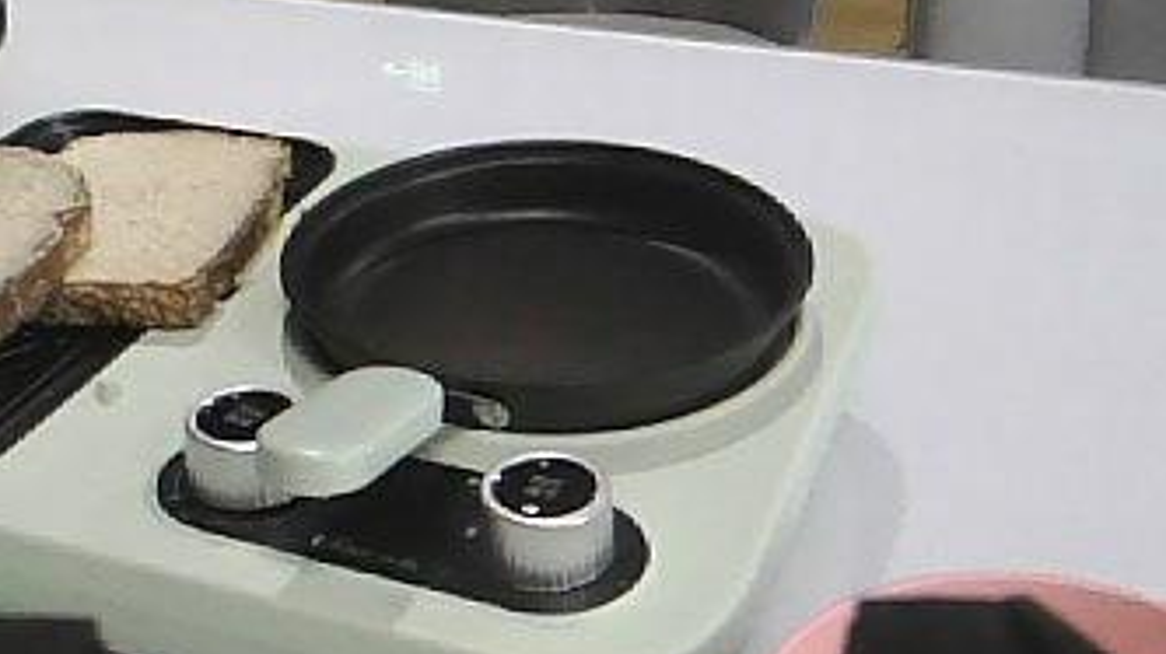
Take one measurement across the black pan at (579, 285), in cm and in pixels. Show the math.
Actual span: about 15.7 cm
Edge pixels: (285, 285), (807, 285)
Apparent span = 807 - 285 = 522 px
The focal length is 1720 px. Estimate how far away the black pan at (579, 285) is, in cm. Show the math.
Distance = focal length * actual span / apparent span = 1720 * 15.7 / 522 = 51.7 cm
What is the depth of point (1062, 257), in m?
0.690
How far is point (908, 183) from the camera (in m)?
0.757
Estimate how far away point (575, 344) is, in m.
0.525
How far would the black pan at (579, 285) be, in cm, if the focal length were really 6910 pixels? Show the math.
Distance = focal length * actual span / apparent span = 6910 * 15.7 / 522 = 207.8 cm
